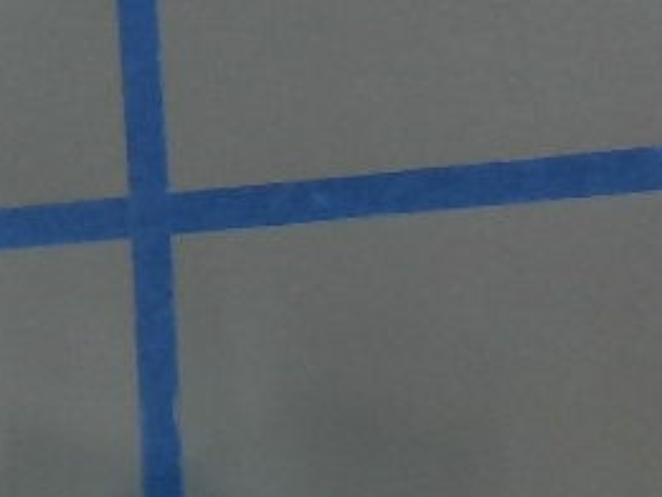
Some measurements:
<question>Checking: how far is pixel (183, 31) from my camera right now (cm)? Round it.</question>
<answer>About 29 cm</answer>
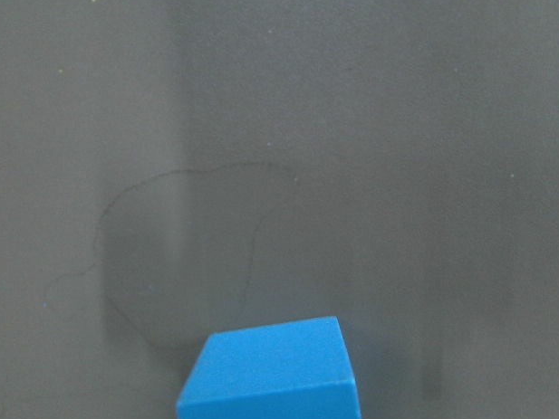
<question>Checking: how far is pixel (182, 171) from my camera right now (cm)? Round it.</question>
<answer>About 16 cm</answer>
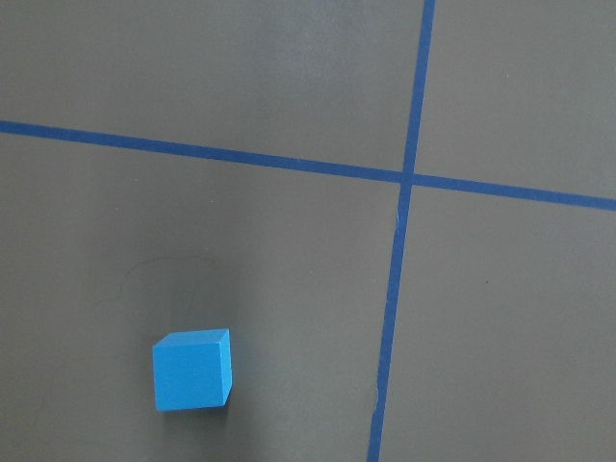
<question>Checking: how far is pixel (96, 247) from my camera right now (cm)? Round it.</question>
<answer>About 37 cm</answer>
